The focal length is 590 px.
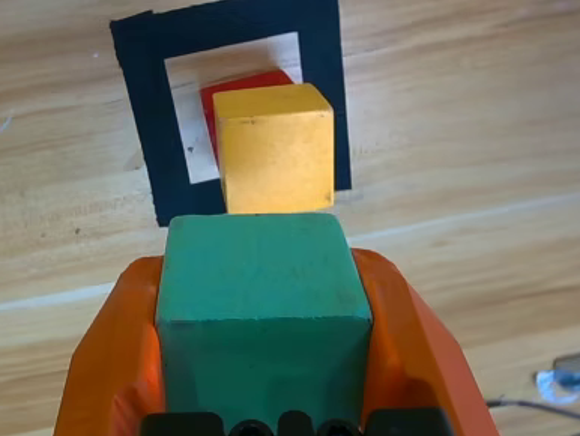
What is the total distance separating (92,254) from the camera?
0.30 metres

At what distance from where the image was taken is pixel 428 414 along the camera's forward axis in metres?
0.08

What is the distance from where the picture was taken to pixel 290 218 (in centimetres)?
13.4

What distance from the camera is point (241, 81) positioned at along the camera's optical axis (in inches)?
11.01

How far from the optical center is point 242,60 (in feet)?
0.91

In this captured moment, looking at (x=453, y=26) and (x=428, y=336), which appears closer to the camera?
(x=428, y=336)

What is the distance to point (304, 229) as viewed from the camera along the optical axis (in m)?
0.13

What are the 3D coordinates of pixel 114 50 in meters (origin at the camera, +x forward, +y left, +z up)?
(0.263, 0.079, 0.076)

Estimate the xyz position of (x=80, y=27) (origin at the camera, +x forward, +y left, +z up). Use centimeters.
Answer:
(25.6, 9.3, 8.5)

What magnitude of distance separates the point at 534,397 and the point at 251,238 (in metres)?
0.34

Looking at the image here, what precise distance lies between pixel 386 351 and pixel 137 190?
0.694 feet

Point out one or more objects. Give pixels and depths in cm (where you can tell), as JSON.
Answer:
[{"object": "red cube", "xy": [209, 101]}, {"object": "rectangular block", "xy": [275, 154], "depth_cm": 21.3}, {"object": "green cube", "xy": [262, 302], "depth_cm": 11.3}]

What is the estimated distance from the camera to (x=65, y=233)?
0.29 m

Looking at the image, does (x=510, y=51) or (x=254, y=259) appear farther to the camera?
(x=510, y=51)

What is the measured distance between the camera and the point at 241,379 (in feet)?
0.38

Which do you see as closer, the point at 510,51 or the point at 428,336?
the point at 428,336

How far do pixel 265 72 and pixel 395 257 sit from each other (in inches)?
5.01
